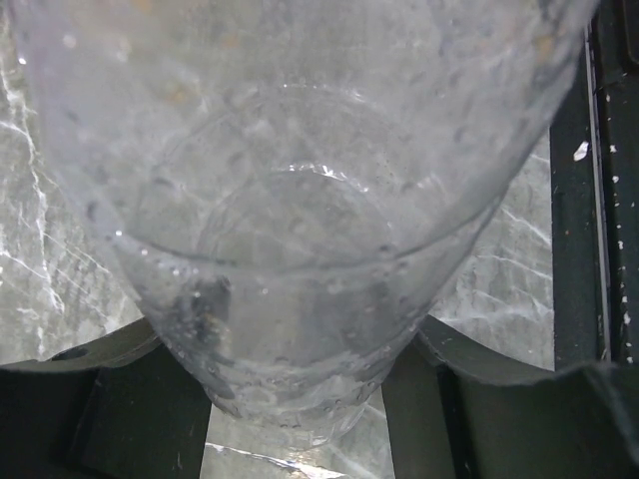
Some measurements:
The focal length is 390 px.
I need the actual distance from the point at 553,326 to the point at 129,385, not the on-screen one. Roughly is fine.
approximately 21 centimeters
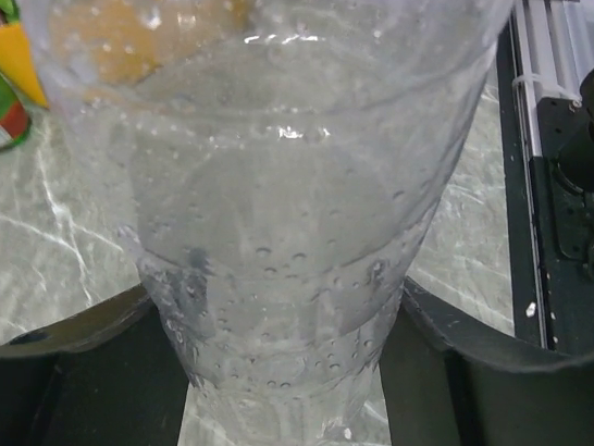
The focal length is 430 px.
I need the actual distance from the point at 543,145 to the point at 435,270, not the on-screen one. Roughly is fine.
approximately 19 centimeters
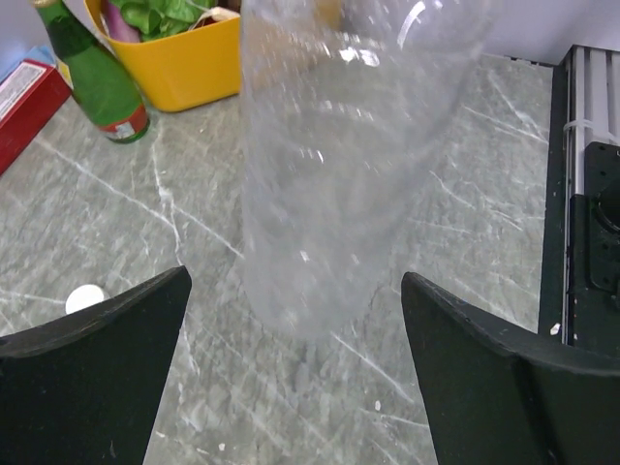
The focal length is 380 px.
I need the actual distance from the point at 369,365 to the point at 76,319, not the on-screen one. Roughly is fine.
approximately 31 centimeters
